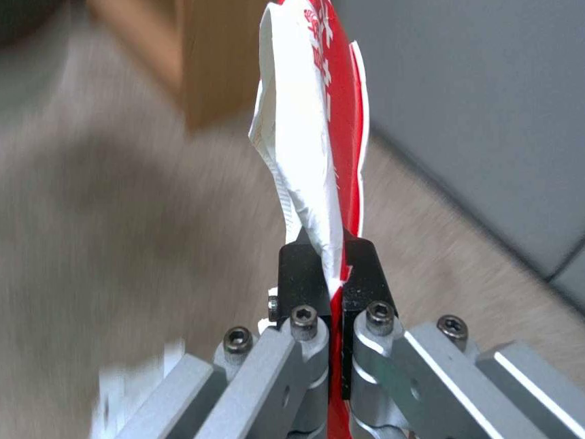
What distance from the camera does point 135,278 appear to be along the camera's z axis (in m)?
0.408

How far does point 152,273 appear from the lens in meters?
0.415

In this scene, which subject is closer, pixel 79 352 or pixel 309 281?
pixel 309 281

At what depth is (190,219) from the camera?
0.470 m

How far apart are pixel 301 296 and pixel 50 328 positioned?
0.376m

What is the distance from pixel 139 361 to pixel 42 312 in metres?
0.121

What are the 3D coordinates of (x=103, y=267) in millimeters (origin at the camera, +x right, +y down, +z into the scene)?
(-235, 45, 408)

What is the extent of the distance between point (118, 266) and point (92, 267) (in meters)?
0.030

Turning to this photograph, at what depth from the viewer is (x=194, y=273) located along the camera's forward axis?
0.425 meters

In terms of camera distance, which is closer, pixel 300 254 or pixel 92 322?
pixel 300 254

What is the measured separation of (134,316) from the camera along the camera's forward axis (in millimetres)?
382

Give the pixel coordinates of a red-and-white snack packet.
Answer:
(318, 133)

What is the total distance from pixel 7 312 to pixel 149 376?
6.70 inches

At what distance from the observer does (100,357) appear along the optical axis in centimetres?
35.1

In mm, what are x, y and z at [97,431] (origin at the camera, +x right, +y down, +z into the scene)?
(-189, 154, 315)

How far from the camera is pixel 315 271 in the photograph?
0.117 m

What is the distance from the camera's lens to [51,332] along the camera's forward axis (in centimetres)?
35.7

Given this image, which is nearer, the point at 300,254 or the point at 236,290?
the point at 300,254
